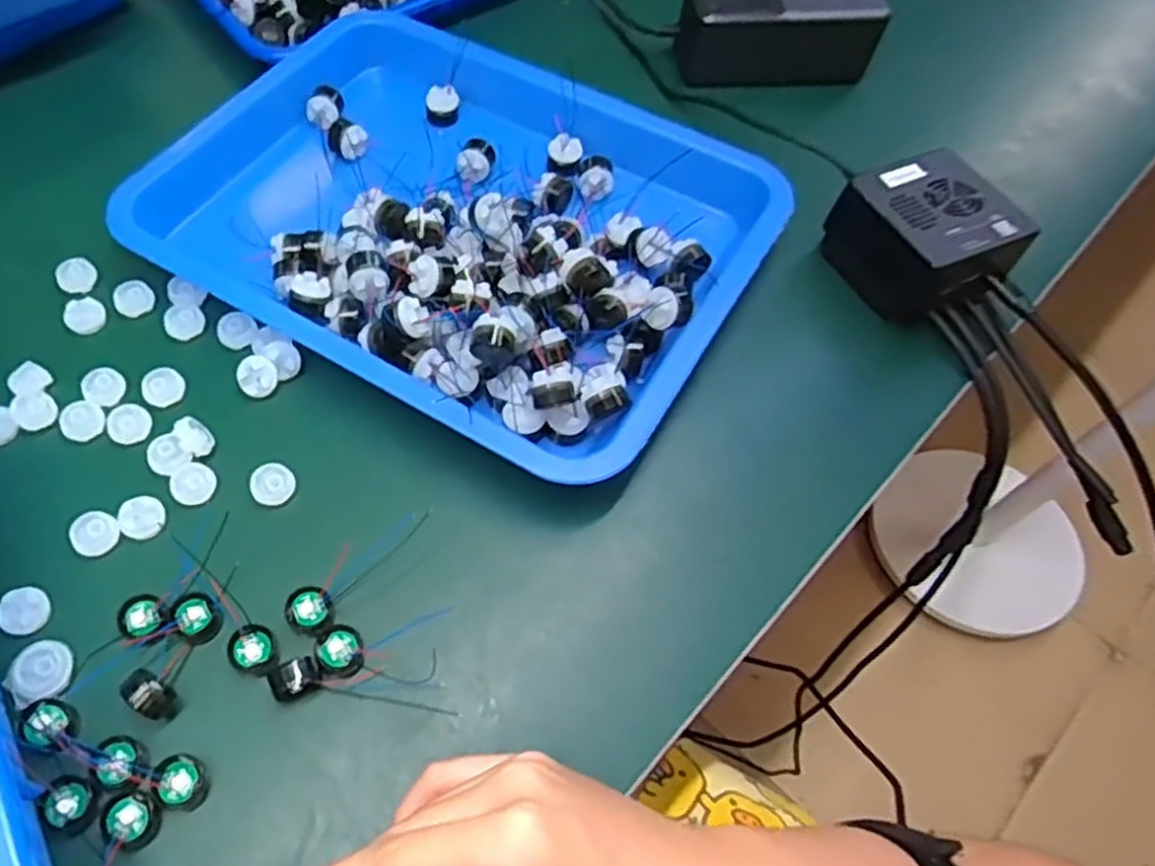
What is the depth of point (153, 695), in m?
0.321
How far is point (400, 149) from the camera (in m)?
0.433
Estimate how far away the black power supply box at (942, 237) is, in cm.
44.5
